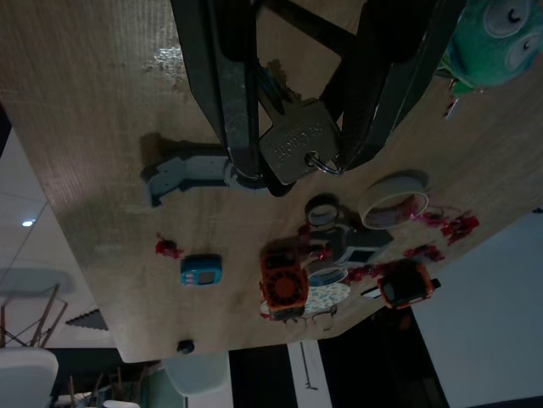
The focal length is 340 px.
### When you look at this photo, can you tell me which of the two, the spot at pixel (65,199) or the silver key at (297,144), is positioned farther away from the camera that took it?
the spot at pixel (65,199)

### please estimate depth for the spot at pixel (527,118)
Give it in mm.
342 millimetres

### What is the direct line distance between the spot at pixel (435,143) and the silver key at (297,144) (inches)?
11.9 inches

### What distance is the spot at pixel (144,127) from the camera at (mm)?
264 millimetres

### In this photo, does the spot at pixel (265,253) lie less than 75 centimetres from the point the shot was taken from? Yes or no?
yes

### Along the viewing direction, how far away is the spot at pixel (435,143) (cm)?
34.8 centimetres

